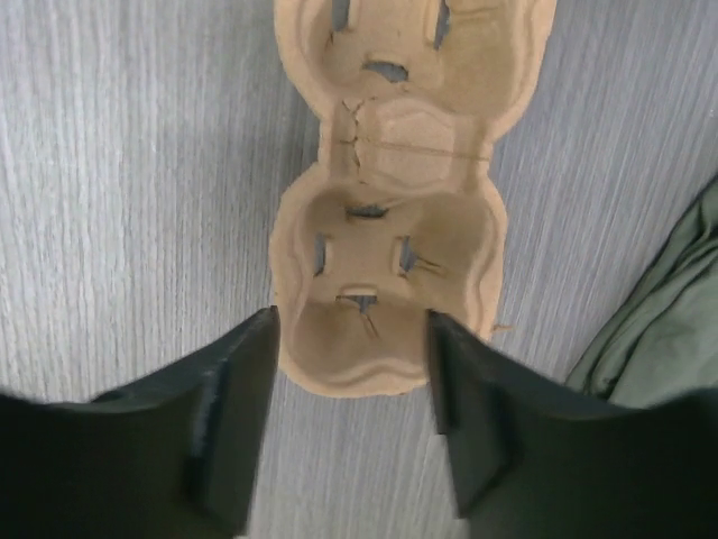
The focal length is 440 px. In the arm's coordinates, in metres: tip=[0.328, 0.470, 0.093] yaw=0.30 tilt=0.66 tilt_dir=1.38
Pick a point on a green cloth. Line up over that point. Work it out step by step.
Green cloth: pixel (654, 353)
Spot straight below the gripper: (305, 264)
Offset right in the picture ≈ 0.217 m
Offset up in the picture ≈ -0.069 m
Picture right, in the arm's axes = (cos(yaw), sin(yaw)) = (cos(0.30), sin(0.30)) = (0.955, 0.296)
Picture up, in the arm's axes = (-sin(yaw), cos(yaw)) = (-0.296, 0.955)
Move = offset right × picture right + offset up × picture up = 0.217 × (0.955, 0.296) + (-0.069) × (-0.296, 0.955) = (0.228, -0.002) m
Target = tip + move = (0.328, 0.470) + (0.228, -0.002) = (0.556, 0.468) m
Distance to move = √(0.228² + (-0.002)²) = 0.228 m
Lined up to begin with (within 0.02 m)? 0.228 ≥ 0.02, so no
